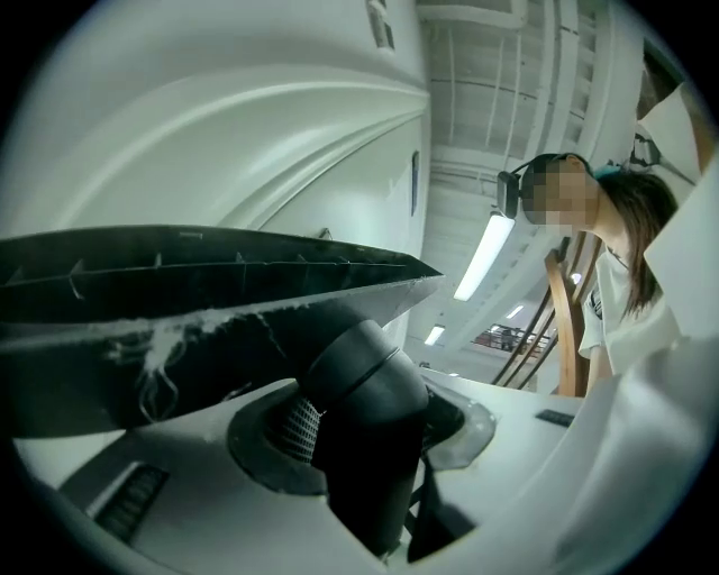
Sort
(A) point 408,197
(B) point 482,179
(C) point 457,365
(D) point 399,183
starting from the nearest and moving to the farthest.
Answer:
(D) point 399,183 → (A) point 408,197 → (B) point 482,179 → (C) point 457,365

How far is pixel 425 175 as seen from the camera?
83.4 centimetres

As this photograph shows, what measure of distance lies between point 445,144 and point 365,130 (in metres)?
1.04

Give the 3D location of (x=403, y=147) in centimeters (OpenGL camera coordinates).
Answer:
(13.4, 42.3, -42.5)

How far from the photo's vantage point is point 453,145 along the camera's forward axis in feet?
2.64

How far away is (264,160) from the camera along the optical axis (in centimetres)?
10.1

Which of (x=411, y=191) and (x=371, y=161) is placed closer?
(x=371, y=161)

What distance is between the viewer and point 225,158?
0.238ft

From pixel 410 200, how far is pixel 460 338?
3.60 m

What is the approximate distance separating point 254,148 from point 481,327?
11.154 ft

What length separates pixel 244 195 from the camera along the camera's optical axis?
0.10 m

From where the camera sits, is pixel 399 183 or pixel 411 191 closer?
pixel 399 183

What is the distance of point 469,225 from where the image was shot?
4.793 feet

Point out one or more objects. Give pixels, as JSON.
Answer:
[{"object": "nozzle", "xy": [167, 327]}]

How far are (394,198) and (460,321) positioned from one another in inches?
129.86

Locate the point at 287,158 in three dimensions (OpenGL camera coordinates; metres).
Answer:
(-0.063, 0.111, -0.121)

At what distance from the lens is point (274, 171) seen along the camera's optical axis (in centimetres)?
11.6

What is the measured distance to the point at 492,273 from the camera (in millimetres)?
1788
